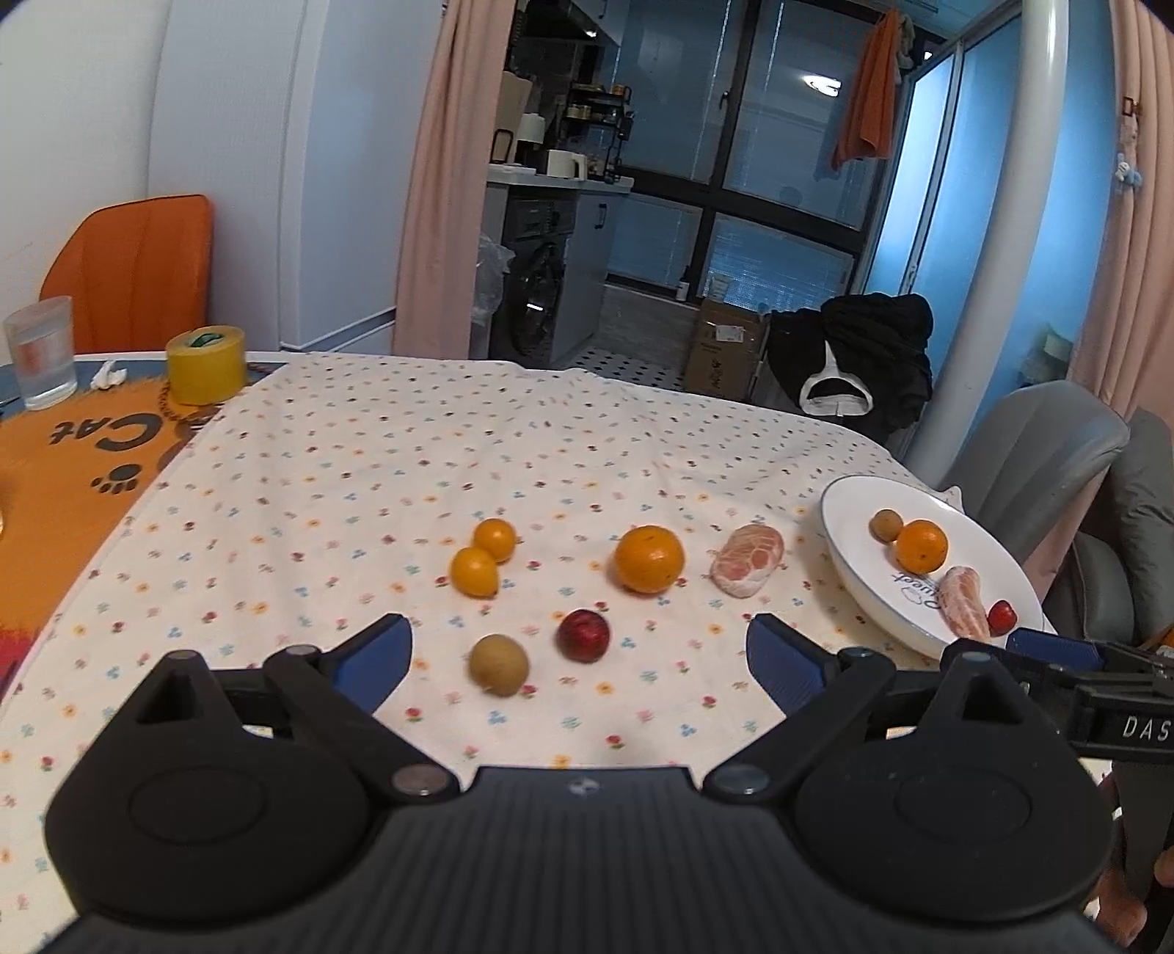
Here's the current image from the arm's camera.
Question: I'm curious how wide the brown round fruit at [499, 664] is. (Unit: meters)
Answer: 0.027

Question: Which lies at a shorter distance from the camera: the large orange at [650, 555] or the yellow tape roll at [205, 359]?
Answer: large orange

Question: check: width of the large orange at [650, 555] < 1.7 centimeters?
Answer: no

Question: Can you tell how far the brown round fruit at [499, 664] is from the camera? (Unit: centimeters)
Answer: 22.9

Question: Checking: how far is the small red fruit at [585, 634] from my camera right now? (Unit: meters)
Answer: 0.257

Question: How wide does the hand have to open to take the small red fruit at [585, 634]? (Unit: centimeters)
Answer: 2.6

